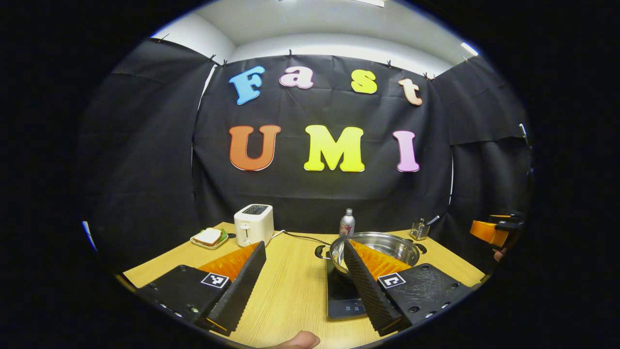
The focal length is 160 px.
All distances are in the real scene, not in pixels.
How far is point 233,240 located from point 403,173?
3.235 ft

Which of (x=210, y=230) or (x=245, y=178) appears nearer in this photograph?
(x=210, y=230)

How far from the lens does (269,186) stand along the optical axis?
83.0cm

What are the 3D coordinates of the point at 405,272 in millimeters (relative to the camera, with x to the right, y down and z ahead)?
(60, 67, 63)

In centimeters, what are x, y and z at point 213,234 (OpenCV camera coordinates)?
(-38.9, 27.0, 50.9)

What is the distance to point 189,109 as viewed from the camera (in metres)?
0.693

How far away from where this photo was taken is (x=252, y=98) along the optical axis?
81.6 cm

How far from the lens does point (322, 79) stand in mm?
839

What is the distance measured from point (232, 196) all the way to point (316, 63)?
1.165 meters

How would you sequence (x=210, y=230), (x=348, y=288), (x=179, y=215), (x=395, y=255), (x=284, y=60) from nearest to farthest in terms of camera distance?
(x=348, y=288) → (x=395, y=255) → (x=210, y=230) → (x=179, y=215) → (x=284, y=60)

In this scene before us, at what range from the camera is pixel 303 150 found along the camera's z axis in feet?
2.765

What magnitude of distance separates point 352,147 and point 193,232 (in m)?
1.129

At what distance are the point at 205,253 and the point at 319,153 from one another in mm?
776

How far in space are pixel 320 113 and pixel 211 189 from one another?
835 millimetres

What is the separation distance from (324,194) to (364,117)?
585mm

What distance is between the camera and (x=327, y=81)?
84.4 cm

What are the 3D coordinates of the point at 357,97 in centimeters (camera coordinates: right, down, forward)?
(32.2, -58.5, 85.8)

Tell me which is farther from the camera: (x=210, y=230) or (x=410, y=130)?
(x=410, y=130)

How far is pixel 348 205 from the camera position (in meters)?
0.823

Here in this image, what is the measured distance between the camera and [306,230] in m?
0.825

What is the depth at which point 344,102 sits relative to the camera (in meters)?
0.856

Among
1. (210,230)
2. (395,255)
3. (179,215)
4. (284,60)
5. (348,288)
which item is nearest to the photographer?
(348,288)

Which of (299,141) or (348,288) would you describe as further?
(299,141)
